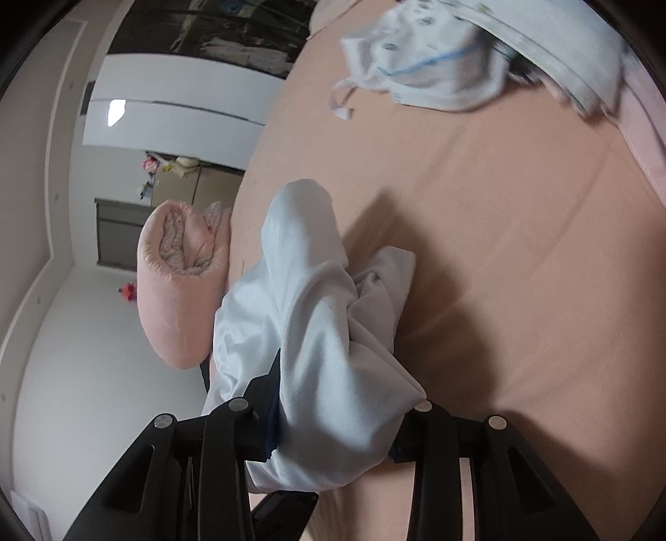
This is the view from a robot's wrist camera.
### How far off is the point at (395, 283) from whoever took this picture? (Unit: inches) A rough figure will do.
Maybe 5 in.

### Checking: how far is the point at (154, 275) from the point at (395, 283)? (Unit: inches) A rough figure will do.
It's about 35 in.

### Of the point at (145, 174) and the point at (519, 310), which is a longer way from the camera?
Looks like the point at (145, 174).

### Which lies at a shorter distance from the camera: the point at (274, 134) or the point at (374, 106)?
The point at (374, 106) is closest.

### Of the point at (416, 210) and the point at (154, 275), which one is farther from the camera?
The point at (154, 275) is further away.

